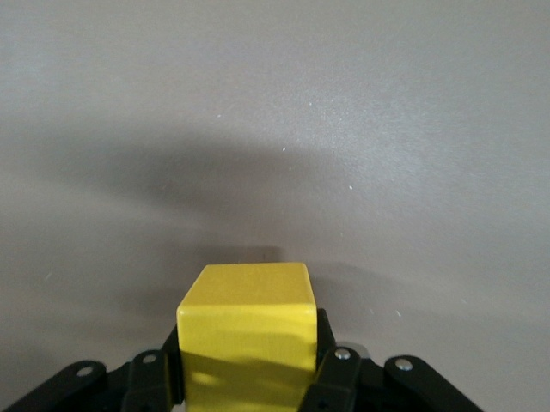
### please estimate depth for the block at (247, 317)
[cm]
About 11.5 cm

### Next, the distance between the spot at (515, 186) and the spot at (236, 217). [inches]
About 6.4 in

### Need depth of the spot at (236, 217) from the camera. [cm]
About 19.7 cm

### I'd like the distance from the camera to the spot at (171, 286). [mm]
About 204 mm

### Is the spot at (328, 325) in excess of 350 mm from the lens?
No

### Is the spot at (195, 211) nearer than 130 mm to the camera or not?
No

